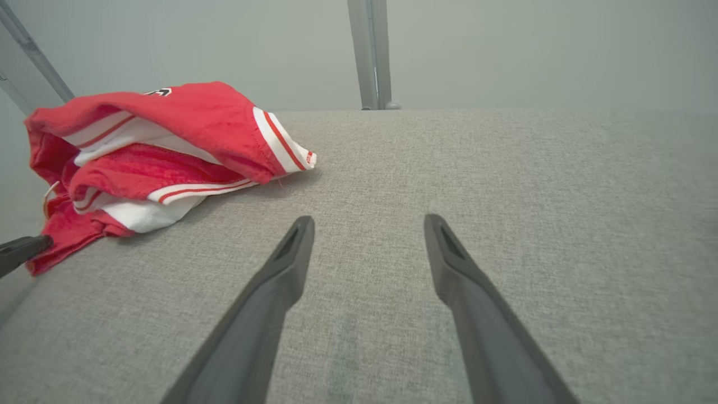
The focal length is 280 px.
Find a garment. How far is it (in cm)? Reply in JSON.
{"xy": [136, 153], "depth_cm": 21.4}
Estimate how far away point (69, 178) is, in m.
0.260
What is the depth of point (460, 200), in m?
0.199
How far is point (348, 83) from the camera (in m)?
0.633
